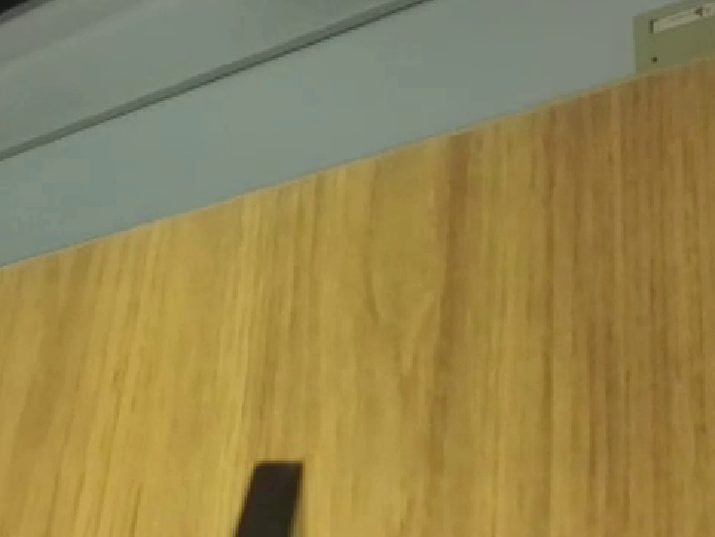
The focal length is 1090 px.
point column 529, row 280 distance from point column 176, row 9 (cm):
83
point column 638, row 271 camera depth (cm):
22
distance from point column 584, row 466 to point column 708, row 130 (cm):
8
